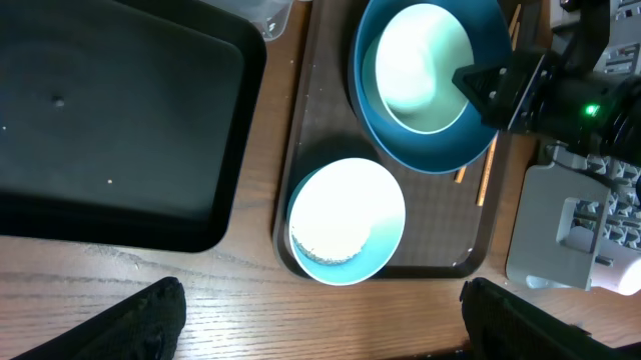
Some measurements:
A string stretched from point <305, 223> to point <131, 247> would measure 15 cm.
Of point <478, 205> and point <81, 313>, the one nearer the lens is point <81, 313>.
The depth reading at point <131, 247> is 25 cm.
